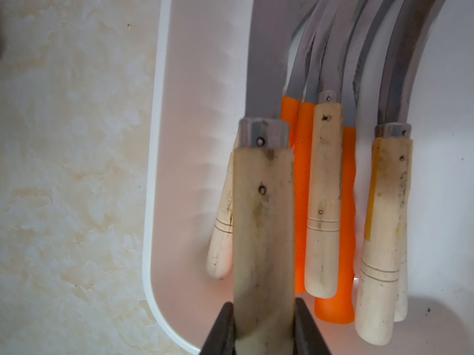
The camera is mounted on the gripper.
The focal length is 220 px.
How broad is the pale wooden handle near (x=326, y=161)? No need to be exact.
Maybe 2 cm.

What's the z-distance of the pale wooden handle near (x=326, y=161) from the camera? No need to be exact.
Close to 16 cm.

